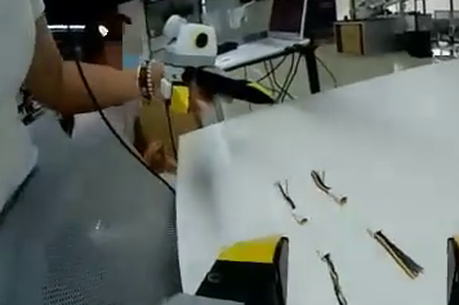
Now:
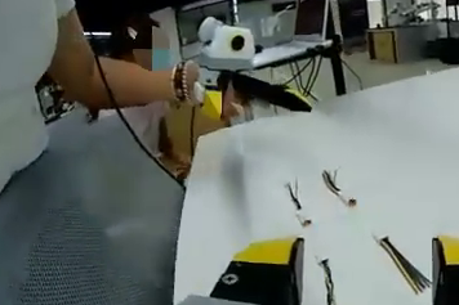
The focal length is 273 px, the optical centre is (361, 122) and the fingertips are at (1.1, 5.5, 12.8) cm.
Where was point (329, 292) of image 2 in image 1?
[335, 284]
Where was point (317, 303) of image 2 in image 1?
[325, 293]
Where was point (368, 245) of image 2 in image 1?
[363, 239]
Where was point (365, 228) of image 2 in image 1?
[359, 224]
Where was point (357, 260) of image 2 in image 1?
[356, 253]
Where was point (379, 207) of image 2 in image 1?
[368, 203]
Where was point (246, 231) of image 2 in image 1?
[241, 231]
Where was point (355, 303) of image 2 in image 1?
[359, 291]
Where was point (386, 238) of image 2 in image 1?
[379, 232]
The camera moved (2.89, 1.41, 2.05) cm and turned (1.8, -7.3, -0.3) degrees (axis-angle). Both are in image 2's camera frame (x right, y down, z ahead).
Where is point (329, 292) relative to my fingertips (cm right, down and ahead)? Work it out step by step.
Same point in image 1: (335, 284)
Lens distortion: large, but it mostly cancels out here
Corrected for the turn = (335, 284) rotated by (-1.8, 7.3, 0.3) degrees = (369, 295)
Disparity in x = 369 - 329 = 40 px
Pixels from centre = 369 - 361 = 8 px
Depth = (focal length * move right - pixels from centre * move ahead) / disparity = (273 * 2.89 - 8 * 2.05) / 40 = (788.97 - 16.4) / 40 = 772.57 / 40 = 19.3 cm
Right of the camera ≈ -2.7 cm
Down from the camera ≈ 14.1 cm
Offset = (right, down, depth) - fingertips = (-2.7, 14.1, 19.3) - (1.1, 5.5, 12.8) = (-3.8, 8.6, 6.5) cm
Would the fingertips close on that exact spot? no
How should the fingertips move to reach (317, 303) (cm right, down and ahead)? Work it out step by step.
Same point in image 1: (325, 293)
Lens distortion: large, but it mostly cancels out here
Corrected for the turn = (325, 293) rotated by (-1.8, 7.3, 0.3) degrees = (359, 303)
Disparity in x = 359 - 317 = 42 px
Pixels from centre = 359 - 361 = -2 px
Depth = (focal length * move right - pixels from centre * move ahead) / disparity = (273 * 2.89 - (-2) * 2.05) / 42 = (788.97 - (-4.1)) / 42 = 793.07 / 42 = 18.9 cm
Right of the camera ≈ -3.7 cm
Down from the camera ≈ 15.1 cm
Offset = (right, down, depth) - fingertips = (-3.7, 15.1, 18.9) - (1.1, 5.5, 12.8) = (-4.8, 9.6, 6.1) cm
Would the fingertips close on that exact spot? no
